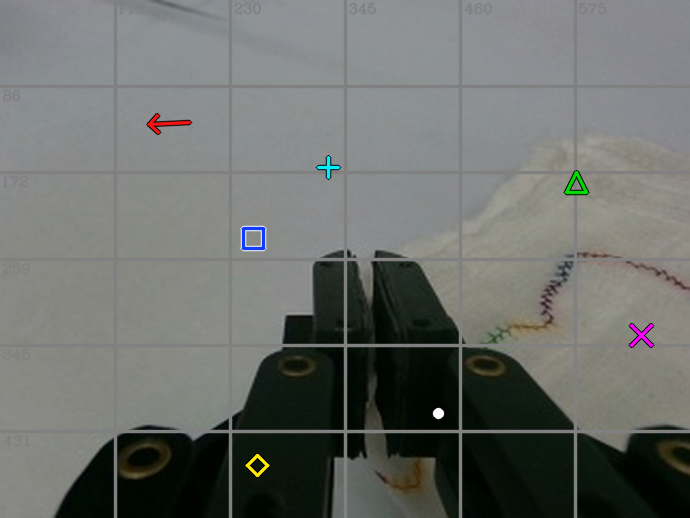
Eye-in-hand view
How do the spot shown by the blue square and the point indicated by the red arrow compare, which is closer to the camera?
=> spot shown by the blue square
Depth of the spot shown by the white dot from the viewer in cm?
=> 7.7
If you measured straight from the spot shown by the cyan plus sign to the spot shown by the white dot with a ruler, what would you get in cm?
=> 13.5
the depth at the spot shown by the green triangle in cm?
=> 16.8
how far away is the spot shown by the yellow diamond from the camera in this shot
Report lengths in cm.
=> 5.1
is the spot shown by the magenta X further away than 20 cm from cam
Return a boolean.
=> False
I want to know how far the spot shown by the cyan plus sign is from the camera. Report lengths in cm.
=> 19.4
